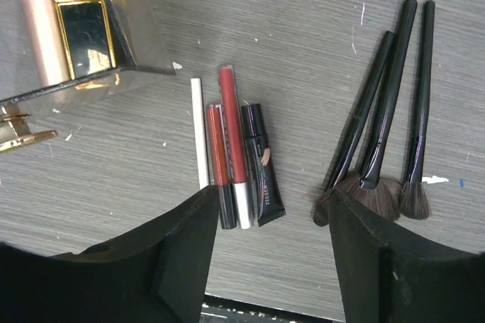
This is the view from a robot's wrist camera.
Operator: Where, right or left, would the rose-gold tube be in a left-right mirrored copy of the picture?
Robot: right
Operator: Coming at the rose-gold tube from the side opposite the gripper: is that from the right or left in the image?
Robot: left
